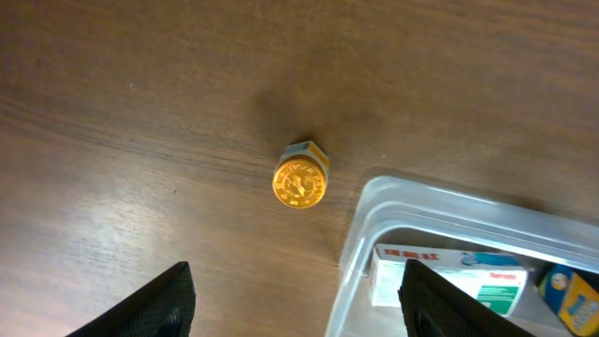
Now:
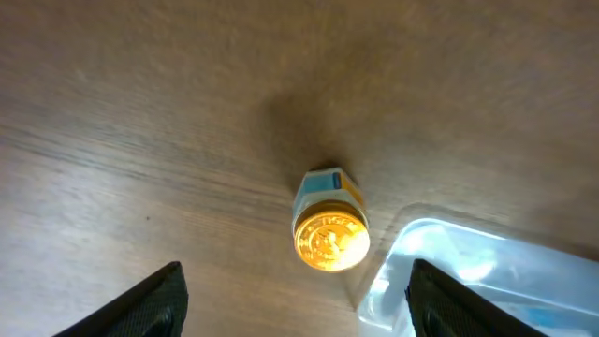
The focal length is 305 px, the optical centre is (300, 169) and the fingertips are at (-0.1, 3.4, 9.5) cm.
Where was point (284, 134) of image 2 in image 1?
[270, 118]
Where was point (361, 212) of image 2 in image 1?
[322, 166]
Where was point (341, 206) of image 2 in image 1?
[303, 157]
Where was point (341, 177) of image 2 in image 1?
[309, 144]
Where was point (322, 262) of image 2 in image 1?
[293, 201]
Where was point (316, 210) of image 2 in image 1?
[287, 161]
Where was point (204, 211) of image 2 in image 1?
[216, 182]
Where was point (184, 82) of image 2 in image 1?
[199, 86]
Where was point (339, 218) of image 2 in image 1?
[302, 165]
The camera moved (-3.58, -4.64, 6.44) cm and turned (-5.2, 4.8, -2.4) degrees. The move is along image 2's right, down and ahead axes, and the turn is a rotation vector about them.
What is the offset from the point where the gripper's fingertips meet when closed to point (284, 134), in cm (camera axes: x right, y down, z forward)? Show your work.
Same point in image 1: (270, 118)
Lens distortion: small
With the camera's turn undone = (270, 118) rotated by (5.2, -4.8, 2.4) degrees = (246, 86)
Disparity in y = 86 - 134 = -48 px
Pixels from centre = 86 - 169 = -83 px
Depth = (focal length · move down - pixels from centre · move ahead) / disparity = (305 · (-4.64) - (-83) · 6.44) / (-48) = (-1415.2 - (-534.52)) / (-48) = -880.68 / (-48) = 18.3 cm
Right of the camera = (x - centre x) · depth / focal length = (284 - 300) · 18.3 / 305 = -1.0 cm
Down from the camera = (y - centre y) · depth / focal length = (134 - 169) · 18.3 / 305 = -2.1 cm
Offset = (right, down, depth) - fingertips = (-1.0, -2.1, 18.3) - (-0.1, 3.4, 9.5) = (-0.9, -5.5, 8.8) cm
Between the fingers? no
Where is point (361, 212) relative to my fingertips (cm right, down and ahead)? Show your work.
Same point in image 1: (322, 166)
Lens distortion: small
With the camera's turn undone = (322, 166) rotated by (5.2, -4.8, 2.4) degrees = (297, 139)
Disparity in y = 139 - 212 = -73 px
Pixels from centre = 139 - 169 = -30 px
Depth = (focal length · move down - pixels from centre · move ahead) / disparity = (305 · (-4.64) - (-30) · 6.44) / (-73) = (-1415.2 - (-193.2)) / (-73) = -1222 / (-73) = 16.7 cm
Right of the camera = (x - centre x) · depth / focal length = (361 - 300) · 16.7 / 305 = 3.3 cm
Down from the camera = (y - centre y) · depth / focal length = (212 - 169) · 16.7 / 305 = 2.4 cm
Offset = (right, down, depth) - fingertips = (3.3, 2.4, 16.7) - (-0.1, 3.4, 9.5) = (3.4, -1.0, 7.2) cm
Between the fingers? no
